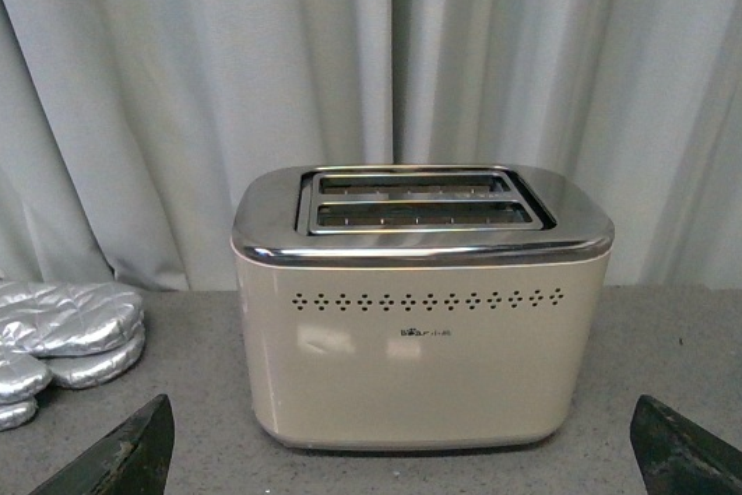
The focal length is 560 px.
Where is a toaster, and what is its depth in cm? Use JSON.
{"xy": [418, 299], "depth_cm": 34.4}
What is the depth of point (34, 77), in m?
0.493
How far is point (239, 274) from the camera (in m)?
0.358
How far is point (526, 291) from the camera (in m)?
0.347
